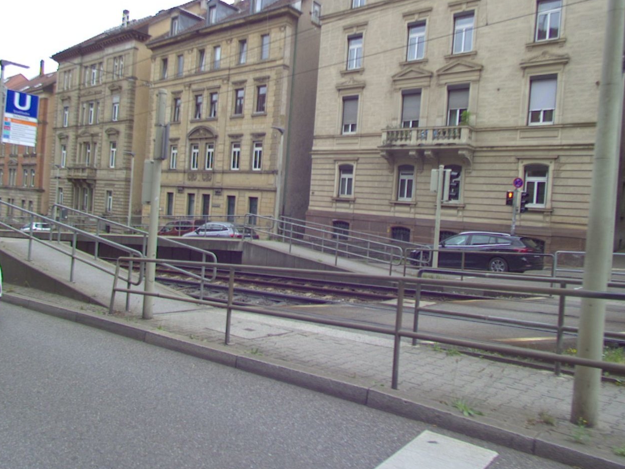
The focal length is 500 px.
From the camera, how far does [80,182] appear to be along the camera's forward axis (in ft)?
146

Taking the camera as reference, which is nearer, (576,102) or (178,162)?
(576,102)

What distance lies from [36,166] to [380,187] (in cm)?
4245

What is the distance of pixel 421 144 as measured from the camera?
2358 cm

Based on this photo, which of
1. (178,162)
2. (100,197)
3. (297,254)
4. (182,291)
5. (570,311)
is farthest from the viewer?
(100,197)

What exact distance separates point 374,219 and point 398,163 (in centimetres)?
309

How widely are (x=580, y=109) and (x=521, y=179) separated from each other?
377 cm

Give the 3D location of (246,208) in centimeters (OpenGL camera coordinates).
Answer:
(-430, 164, -3204)

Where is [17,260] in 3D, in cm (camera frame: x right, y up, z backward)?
(-570, -49, -940)

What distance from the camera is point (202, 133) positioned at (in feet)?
114

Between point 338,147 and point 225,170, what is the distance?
9233 mm

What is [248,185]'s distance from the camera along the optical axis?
32.0 meters

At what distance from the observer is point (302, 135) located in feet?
106

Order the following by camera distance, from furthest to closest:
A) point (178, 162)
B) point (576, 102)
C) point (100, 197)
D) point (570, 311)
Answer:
point (100, 197)
point (178, 162)
point (576, 102)
point (570, 311)

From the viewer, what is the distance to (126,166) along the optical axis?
41.1m

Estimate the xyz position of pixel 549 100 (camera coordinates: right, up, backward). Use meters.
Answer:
(9.84, 5.44, -21.23)

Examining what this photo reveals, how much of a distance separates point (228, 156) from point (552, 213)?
2013 centimetres

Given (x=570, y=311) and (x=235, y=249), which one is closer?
(x=570, y=311)

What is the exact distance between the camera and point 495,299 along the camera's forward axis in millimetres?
11498

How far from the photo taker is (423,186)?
80.4 feet

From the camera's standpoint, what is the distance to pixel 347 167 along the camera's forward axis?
2728 cm

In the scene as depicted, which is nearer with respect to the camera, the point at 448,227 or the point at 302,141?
the point at 448,227

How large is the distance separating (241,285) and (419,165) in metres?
13.9
